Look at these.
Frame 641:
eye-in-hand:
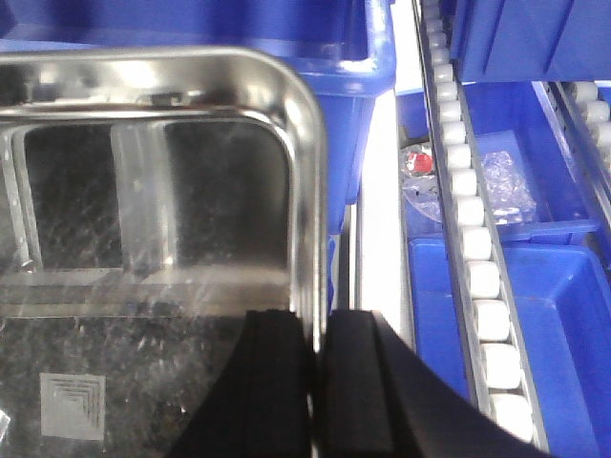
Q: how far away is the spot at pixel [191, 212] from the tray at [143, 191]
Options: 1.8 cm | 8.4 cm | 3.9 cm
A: 1.8 cm
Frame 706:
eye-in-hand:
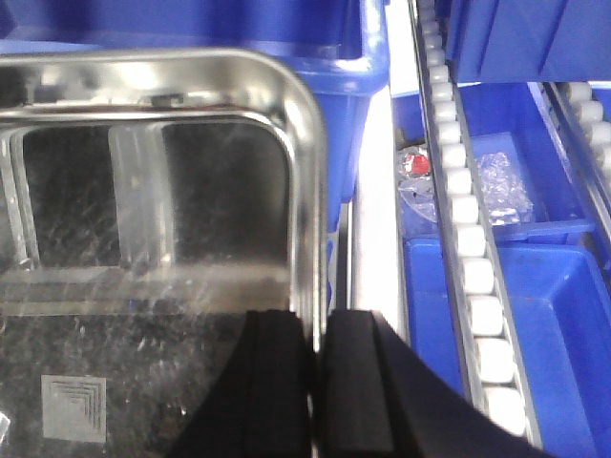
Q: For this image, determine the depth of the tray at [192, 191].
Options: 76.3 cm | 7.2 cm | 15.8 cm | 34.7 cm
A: 15.8 cm
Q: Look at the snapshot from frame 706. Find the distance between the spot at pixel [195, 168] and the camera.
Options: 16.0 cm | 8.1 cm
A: 16.0 cm
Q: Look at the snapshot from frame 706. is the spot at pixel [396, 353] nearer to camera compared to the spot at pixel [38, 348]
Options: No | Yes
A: Yes
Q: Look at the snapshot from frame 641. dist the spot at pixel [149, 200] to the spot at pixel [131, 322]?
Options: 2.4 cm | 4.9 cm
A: 4.9 cm
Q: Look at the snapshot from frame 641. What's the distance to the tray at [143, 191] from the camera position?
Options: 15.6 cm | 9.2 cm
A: 15.6 cm
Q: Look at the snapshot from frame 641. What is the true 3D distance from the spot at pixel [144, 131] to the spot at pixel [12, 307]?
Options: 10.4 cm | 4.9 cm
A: 10.4 cm
